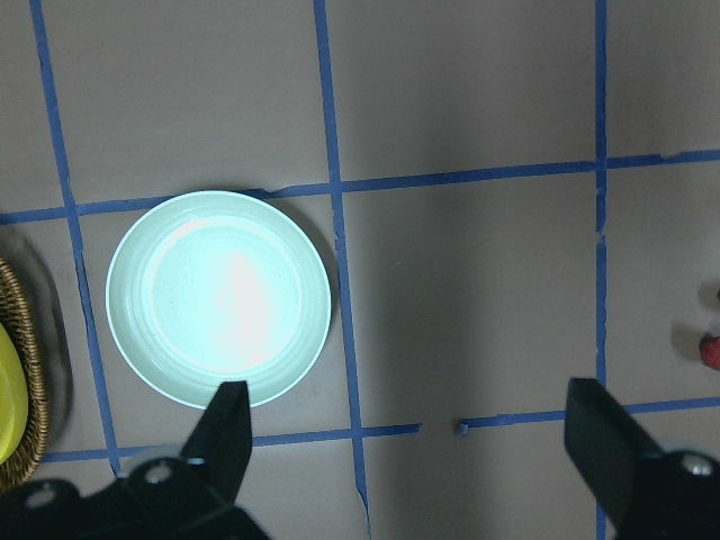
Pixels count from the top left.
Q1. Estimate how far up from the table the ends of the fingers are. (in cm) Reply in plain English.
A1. The tips are 32.6 centimeters up.

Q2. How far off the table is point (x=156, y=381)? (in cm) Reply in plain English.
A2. Its height is 2.2 centimeters.

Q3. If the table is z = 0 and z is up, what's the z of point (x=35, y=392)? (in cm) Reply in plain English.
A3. Its height is 2.5 centimeters.

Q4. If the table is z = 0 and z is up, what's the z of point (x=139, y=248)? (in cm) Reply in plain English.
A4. Its height is 1.5 centimeters.

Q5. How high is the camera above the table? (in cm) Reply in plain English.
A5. The camera is at 47.6 centimeters.

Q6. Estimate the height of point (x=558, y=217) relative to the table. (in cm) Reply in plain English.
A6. It's 0.0 centimeters up.

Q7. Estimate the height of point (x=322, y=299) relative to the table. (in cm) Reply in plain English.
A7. It's 1.6 centimeters up.

